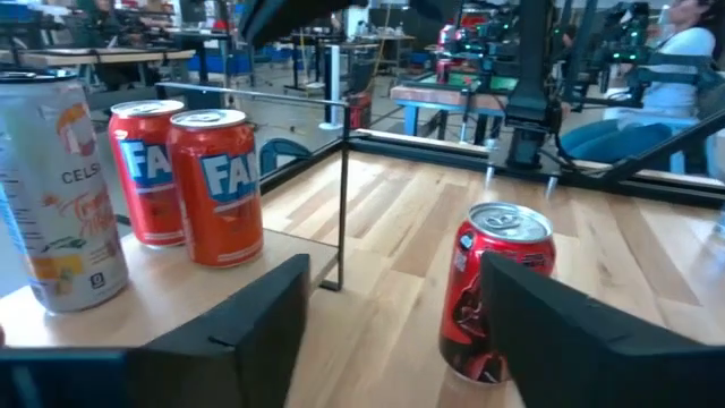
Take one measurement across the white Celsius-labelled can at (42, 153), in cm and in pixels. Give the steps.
Physical size ≈ 15.8 cm
Edge pixels: (23, 67), (79, 309)
Size in pixels = √((79 - 23)² + (309 - 67)²) = 248 px
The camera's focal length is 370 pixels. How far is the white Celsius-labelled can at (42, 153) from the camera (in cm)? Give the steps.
Distance = focal length · physical size / size in pixels = 370 · 15.8 / 248 = 23.6 cm
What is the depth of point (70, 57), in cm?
267.9
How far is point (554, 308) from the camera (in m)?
0.07
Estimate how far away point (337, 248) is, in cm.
34.8
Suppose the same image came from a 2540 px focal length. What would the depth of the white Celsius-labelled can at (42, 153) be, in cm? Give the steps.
Distance = focal length · physical size / size in pixels = 2540 · 15.8 / 248 = 161.8 cm
